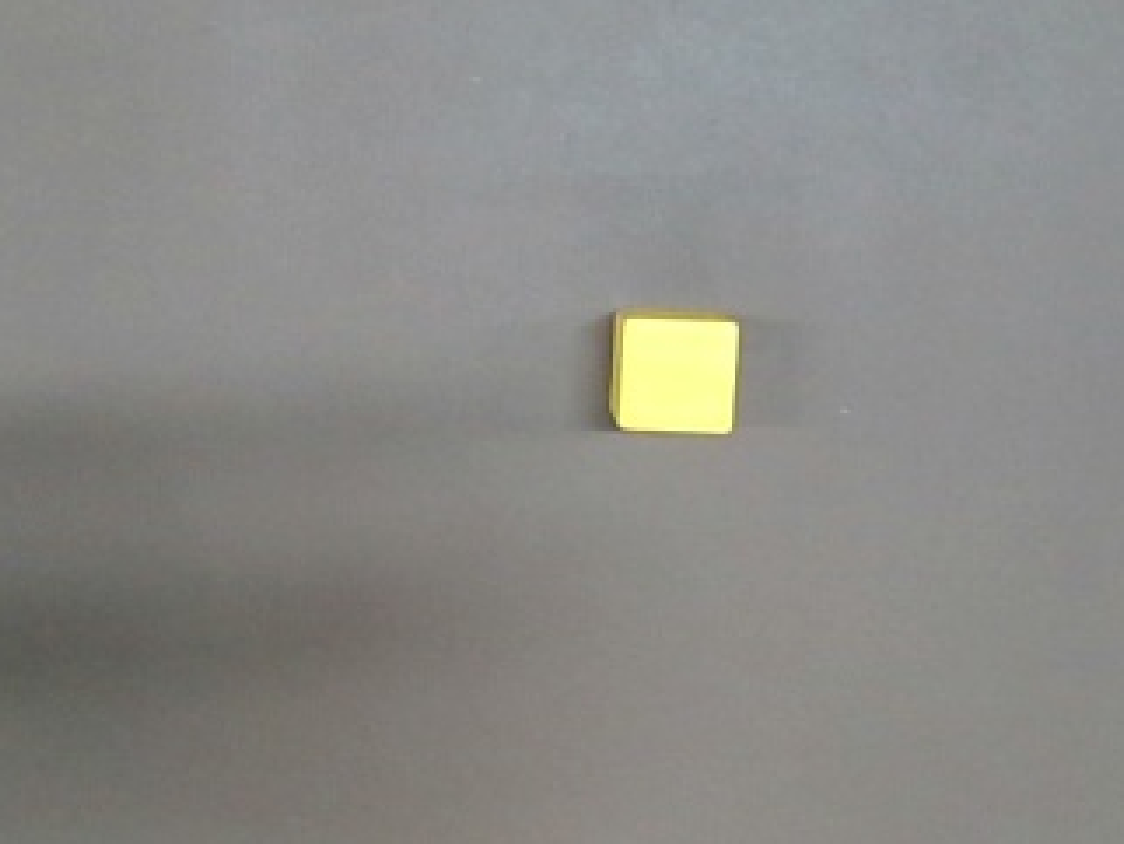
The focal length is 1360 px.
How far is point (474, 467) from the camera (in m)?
0.65
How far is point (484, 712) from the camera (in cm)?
66.8
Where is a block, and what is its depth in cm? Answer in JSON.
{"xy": [674, 369], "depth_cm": 59.0}
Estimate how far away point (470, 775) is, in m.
0.67
